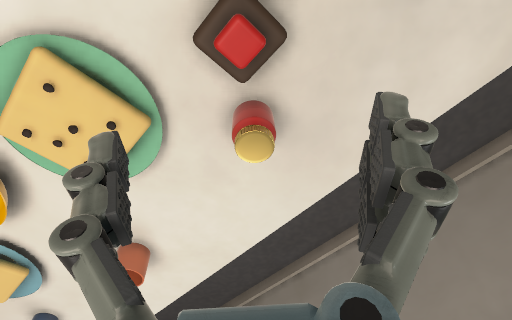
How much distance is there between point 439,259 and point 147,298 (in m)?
1.394

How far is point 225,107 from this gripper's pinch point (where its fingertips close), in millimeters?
418

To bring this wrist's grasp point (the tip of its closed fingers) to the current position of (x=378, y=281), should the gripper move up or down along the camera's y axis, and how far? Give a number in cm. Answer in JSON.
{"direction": "down", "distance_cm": 3.8}

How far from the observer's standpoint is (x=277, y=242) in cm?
200.2

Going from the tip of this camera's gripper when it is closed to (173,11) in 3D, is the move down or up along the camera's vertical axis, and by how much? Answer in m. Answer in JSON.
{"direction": "up", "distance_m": 0.216}

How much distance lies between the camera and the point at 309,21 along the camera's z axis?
465mm

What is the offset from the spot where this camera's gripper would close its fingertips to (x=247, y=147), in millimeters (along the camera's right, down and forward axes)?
(-9, -10, 341)

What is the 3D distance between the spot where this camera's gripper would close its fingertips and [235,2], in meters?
0.335

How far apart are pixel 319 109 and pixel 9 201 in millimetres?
720

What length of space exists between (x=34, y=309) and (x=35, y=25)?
0.956 metres

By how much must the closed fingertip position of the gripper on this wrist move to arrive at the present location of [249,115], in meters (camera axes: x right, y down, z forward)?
(-0.006, -0.064, 0.349)

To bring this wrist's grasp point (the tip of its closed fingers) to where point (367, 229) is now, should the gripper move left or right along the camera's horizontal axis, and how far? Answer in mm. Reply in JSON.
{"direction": "right", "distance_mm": 46}

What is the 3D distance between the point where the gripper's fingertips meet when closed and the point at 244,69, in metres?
0.346

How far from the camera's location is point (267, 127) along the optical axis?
0.492 meters

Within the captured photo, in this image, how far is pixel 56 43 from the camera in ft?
1.490

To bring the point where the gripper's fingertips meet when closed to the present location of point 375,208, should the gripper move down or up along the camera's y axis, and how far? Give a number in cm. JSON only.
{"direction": "down", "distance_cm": 2.9}

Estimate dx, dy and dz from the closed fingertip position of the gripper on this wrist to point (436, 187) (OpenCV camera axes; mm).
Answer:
(55, 18, -64)

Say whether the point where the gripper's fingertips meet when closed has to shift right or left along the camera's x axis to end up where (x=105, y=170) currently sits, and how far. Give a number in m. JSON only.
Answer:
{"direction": "left", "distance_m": 0.057}

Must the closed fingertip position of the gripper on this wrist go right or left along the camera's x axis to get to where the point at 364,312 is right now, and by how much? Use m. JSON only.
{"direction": "right", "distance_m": 0.026}

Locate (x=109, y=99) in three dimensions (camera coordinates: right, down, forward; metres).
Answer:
(-0.242, -0.100, 0.486)
